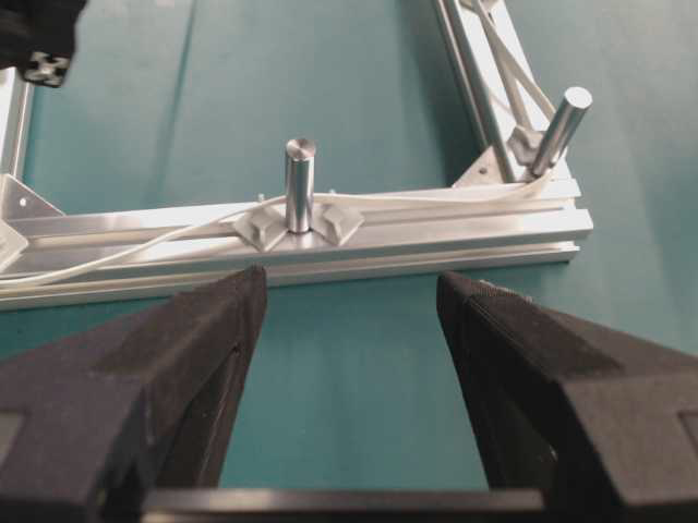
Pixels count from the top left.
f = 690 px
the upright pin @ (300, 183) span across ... 1.1 centimeters
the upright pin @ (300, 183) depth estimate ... 28.7 centimeters
